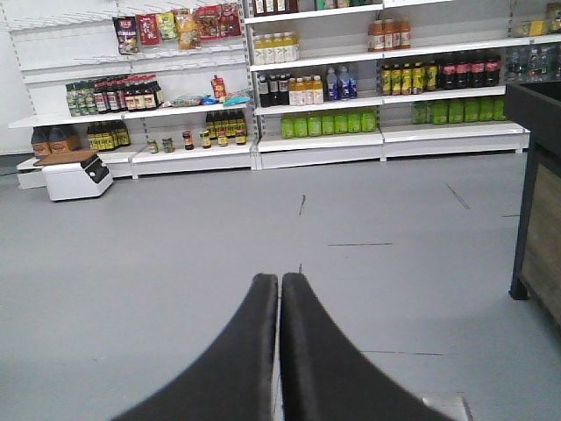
the point at (305,166) depth value = 3.15 meters
camera-to-point at (38,296) distance = 1.90 meters
the point at (34,197) depth value = 3.13 meters
viewer distance to the point at (378,236) = 2.09 meters
the point at (550,177) depth (from camera) = 1.28 meters
the point at (289,246) observed depth = 2.09 meters
the point at (272,217) camera distance = 2.40 meters
distance between the point at (550,177) and the point at (272,217) = 1.40 meters
